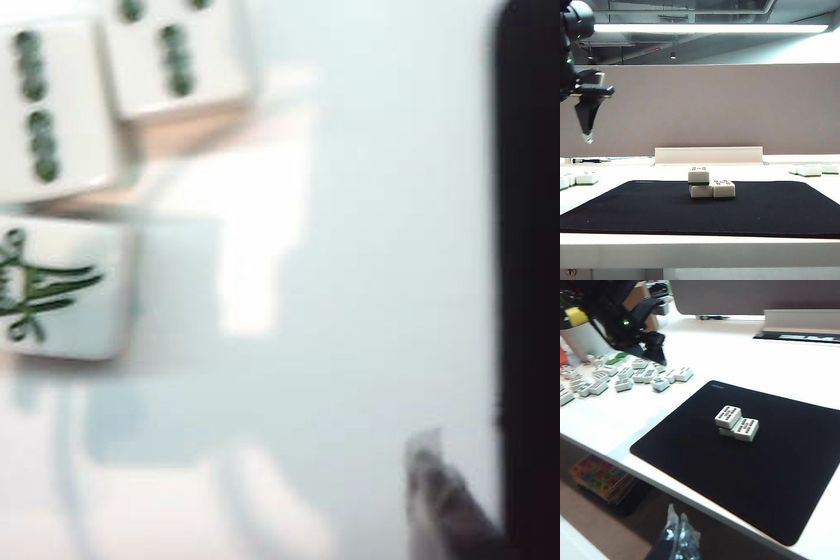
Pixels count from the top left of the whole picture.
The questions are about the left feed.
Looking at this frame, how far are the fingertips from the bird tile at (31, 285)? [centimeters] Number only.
9.8
